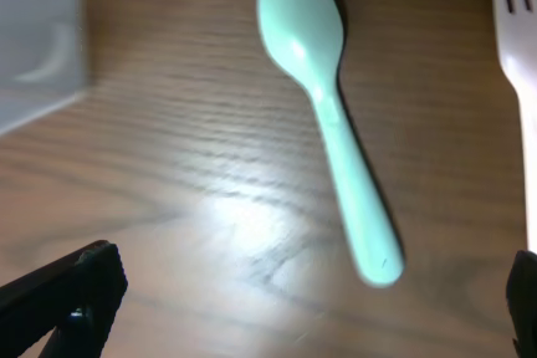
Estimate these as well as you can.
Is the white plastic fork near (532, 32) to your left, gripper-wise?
nope
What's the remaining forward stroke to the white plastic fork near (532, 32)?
0.088 m in the pointing direction.
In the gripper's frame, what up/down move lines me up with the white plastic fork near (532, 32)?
It's 0.041 m up in the gripper's frame.
